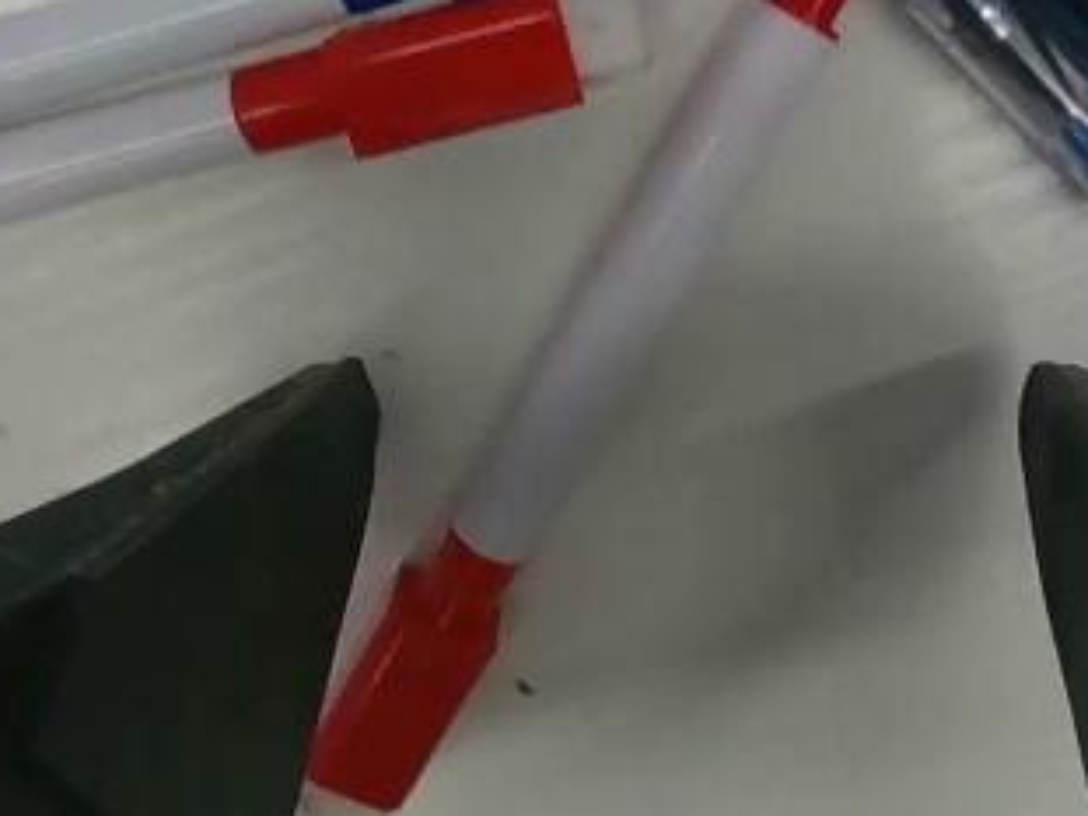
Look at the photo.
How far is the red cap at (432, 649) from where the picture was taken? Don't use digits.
six inches
